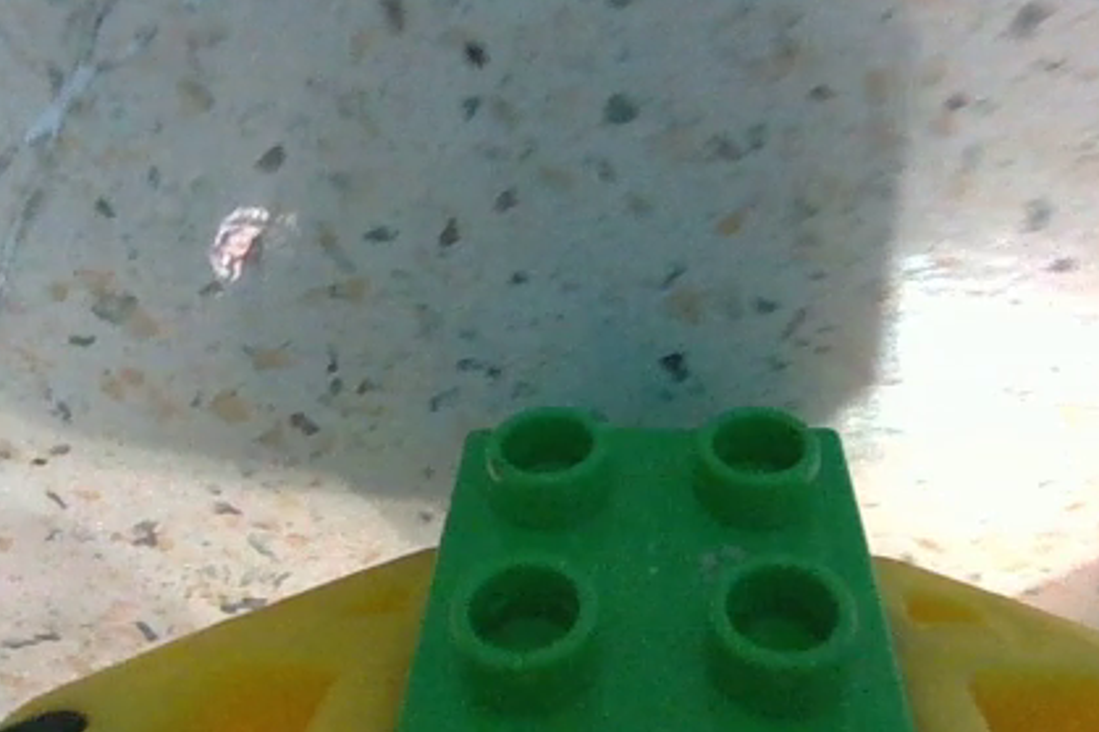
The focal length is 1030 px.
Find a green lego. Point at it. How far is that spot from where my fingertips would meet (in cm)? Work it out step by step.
Where the fingertips would meet: pixel (653, 612), depth ≈ 9.3 cm
Green lego: pixel (654, 683), depth ≈ 6.5 cm
Forward = object depth − fingertip depth = 6.5 − 9.3 = -2.8 cm
Right of the fingertips ≈ 0.0 cm
Down from the fingertips ≈ -0.6 cm
Straight-line distance = √(forward² + right² + down²) = √((-2.8)² + 0.0² + (-0.6)²) = 2.9 cm
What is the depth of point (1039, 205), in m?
0.09
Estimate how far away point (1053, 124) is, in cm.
8.8
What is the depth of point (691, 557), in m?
0.07
